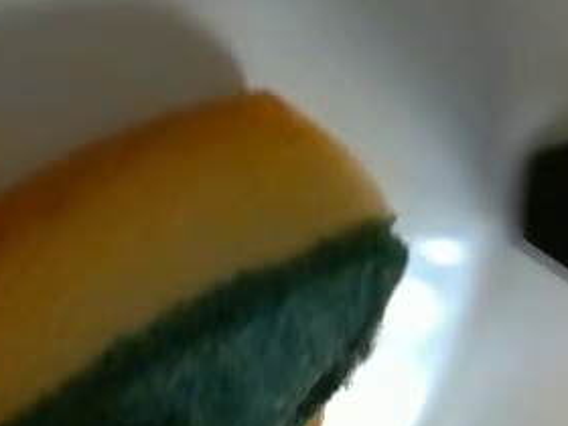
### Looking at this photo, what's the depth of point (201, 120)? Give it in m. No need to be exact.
around 0.09 meters

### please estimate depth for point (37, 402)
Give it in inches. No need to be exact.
around 3 inches

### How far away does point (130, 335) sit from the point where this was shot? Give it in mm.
around 70 millimeters

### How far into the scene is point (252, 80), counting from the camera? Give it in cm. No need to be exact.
around 9 centimeters

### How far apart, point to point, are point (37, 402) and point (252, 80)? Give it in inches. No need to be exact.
around 2 inches

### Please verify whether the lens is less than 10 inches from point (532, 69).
yes

